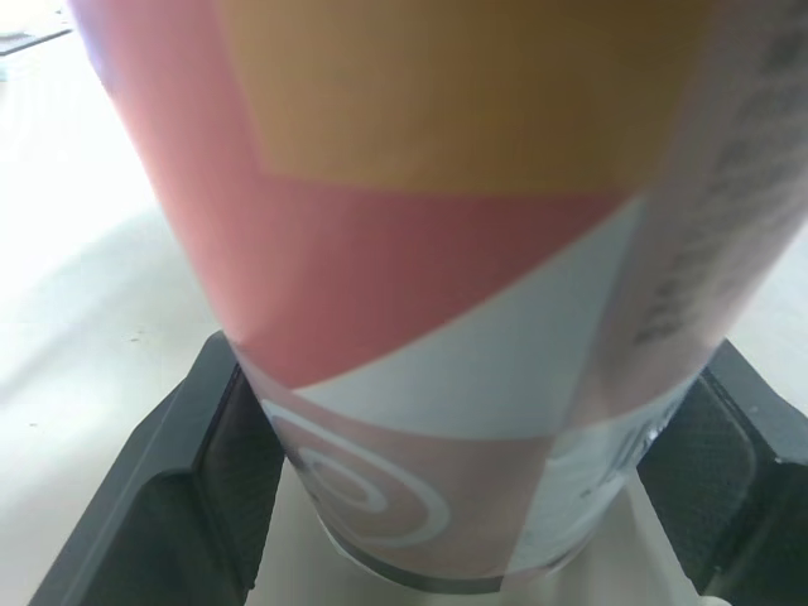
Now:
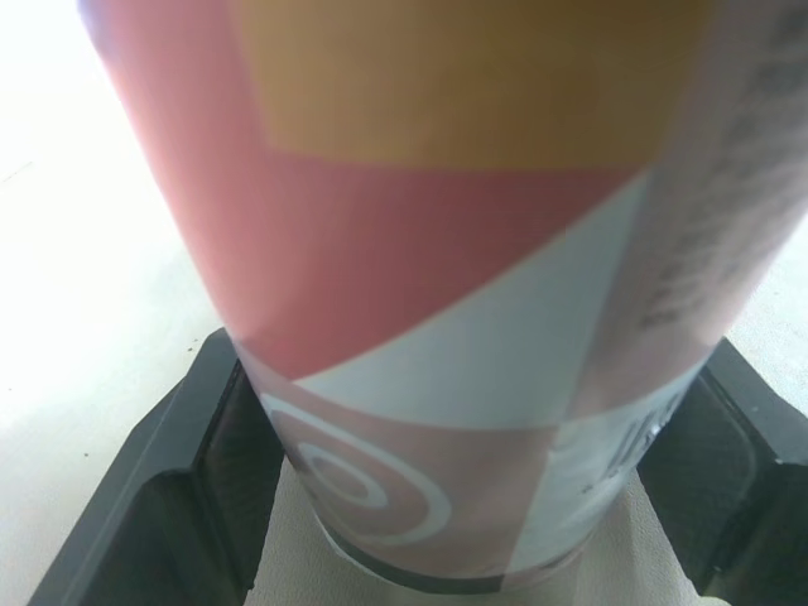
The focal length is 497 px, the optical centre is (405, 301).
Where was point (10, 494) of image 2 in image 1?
[14, 502]
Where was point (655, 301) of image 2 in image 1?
moved
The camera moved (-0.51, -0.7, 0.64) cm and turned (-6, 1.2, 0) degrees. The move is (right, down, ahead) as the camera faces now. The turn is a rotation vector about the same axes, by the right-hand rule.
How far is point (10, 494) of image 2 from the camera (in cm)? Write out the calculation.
Same point in image 1: (14, 502)
Lens distortion: too large to triangulate
Estimated depth ~ 9.3 cm
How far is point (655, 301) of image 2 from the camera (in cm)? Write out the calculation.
Same point in image 1: it moved, so can't triangulate
Estimated depth ~ 5.0 cm
